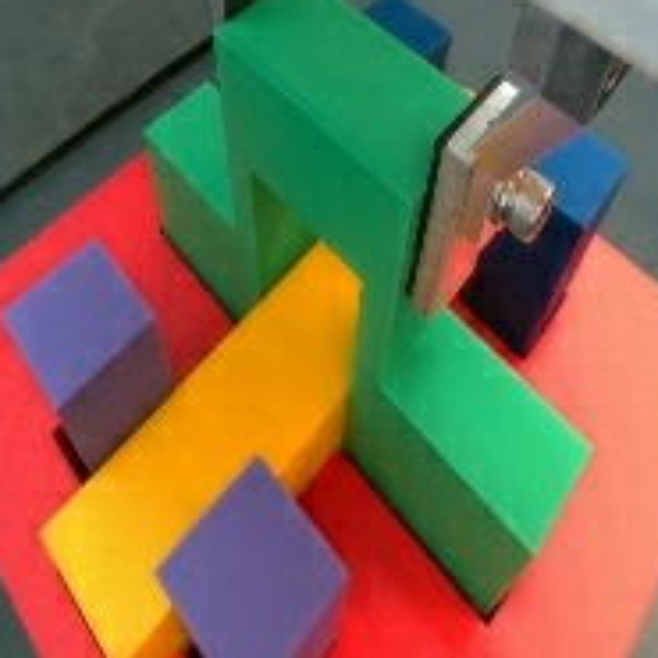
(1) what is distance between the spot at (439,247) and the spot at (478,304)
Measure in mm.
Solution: 98 mm
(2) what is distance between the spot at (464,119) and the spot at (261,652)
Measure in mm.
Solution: 90 mm
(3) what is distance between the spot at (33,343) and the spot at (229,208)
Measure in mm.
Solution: 73 mm
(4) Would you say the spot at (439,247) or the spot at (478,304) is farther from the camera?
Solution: the spot at (478,304)
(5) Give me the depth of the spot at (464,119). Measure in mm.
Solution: 111 mm
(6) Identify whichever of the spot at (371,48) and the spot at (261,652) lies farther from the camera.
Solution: the spot at (371,48)
